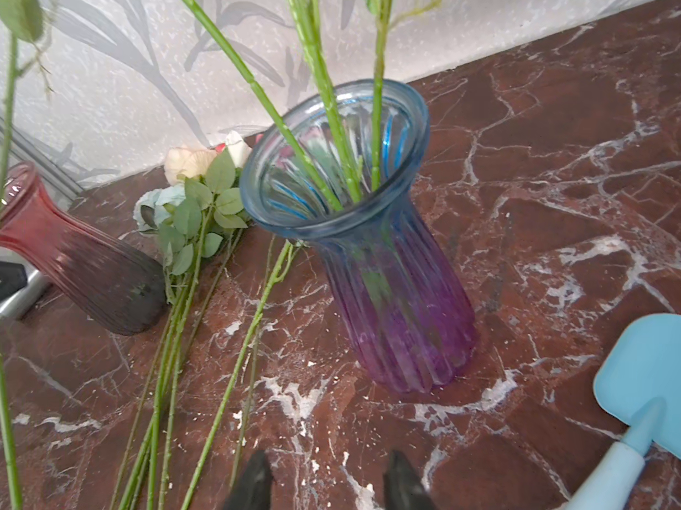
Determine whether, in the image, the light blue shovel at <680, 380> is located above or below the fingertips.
The light blue shovel at <680, 380> appears above the fingertips in the image.
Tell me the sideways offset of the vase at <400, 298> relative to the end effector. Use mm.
It's 51 mm right.
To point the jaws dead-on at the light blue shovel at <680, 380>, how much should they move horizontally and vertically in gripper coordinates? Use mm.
It's 240 mm right and 94 mm down.
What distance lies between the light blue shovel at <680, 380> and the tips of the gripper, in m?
It measures 0.284 m.
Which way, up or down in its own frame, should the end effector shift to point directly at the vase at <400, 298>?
Shift down.
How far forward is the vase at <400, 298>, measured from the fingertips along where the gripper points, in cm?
13.3 cm or so.
